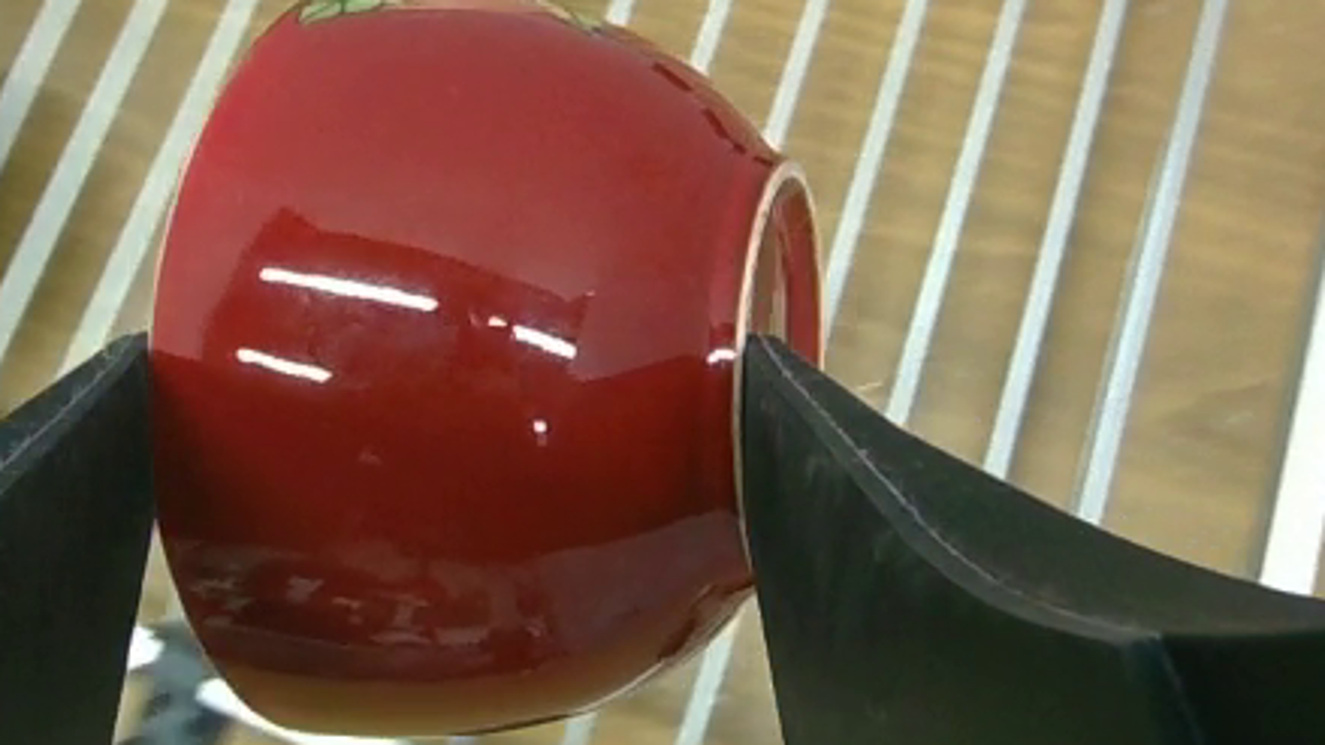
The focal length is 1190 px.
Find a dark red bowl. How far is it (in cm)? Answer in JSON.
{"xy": [481, 242], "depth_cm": 13.6}
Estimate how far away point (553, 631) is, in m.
0.137
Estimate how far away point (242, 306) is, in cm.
13.5
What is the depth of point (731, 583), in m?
0.147
